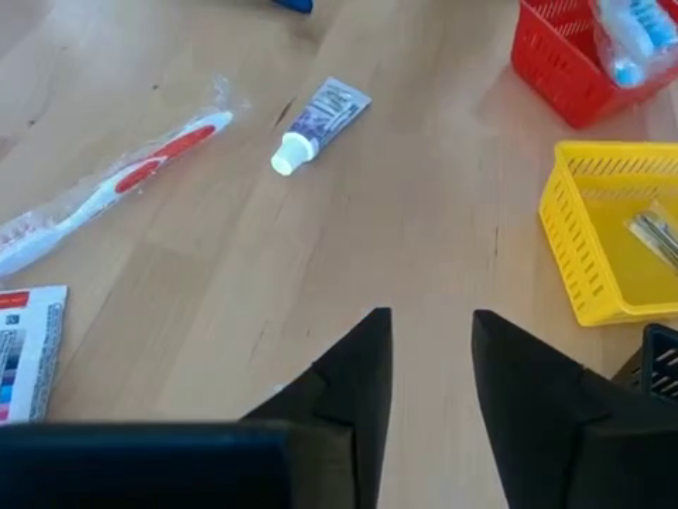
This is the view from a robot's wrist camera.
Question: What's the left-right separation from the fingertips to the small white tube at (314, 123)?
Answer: left by 6.3 centimetres

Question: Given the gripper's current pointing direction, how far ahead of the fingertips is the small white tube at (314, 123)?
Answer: 21.8 centimetres

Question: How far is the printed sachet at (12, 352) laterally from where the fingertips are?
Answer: left by 18.6 centimetres

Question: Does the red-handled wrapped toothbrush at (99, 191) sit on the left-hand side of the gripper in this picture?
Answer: yes

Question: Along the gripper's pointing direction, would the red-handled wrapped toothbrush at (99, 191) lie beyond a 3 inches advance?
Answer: yes

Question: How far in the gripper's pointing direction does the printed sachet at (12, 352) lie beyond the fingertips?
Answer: 8.3 centimetres

